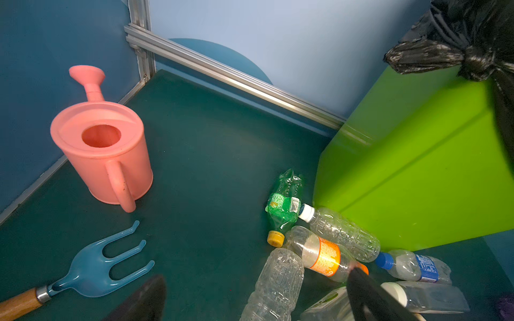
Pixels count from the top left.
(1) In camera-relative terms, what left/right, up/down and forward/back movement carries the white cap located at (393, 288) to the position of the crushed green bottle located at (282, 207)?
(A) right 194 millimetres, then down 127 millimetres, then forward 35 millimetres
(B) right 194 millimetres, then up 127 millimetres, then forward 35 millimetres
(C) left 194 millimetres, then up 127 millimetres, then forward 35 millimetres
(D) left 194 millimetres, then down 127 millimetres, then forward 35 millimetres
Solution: C
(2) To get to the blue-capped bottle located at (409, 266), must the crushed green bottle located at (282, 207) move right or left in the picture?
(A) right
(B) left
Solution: A
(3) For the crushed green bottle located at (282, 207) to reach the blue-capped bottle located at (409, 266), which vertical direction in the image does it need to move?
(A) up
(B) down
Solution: B
